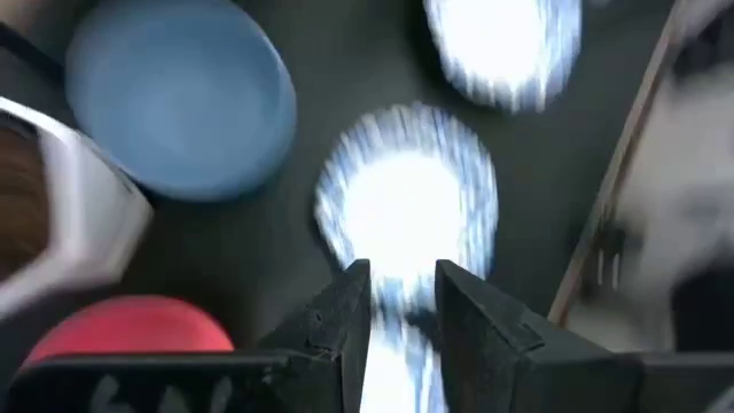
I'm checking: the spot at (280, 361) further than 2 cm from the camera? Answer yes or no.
Yes.
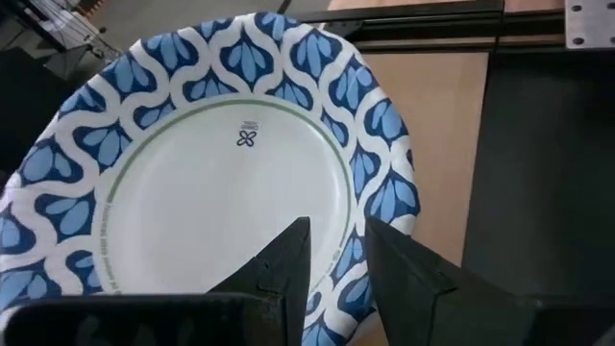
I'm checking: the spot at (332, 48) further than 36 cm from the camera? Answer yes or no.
No.
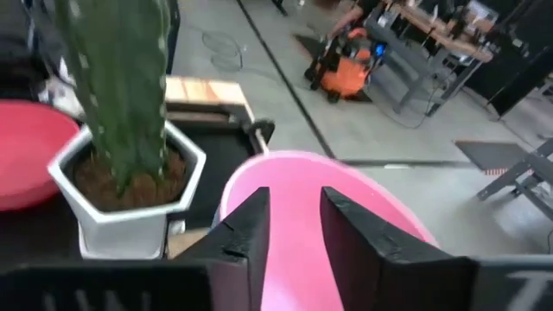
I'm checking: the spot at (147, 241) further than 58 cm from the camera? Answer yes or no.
No.
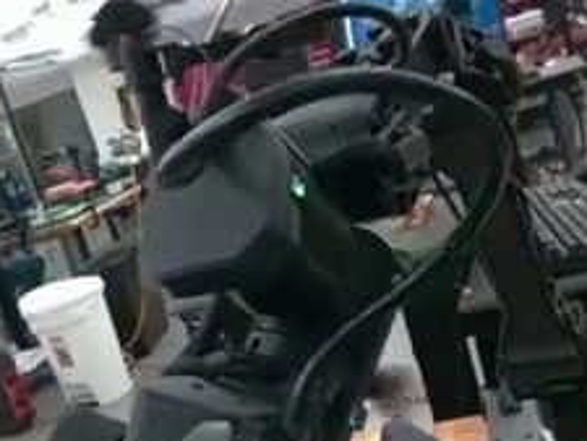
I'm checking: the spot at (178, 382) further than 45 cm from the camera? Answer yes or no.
No.
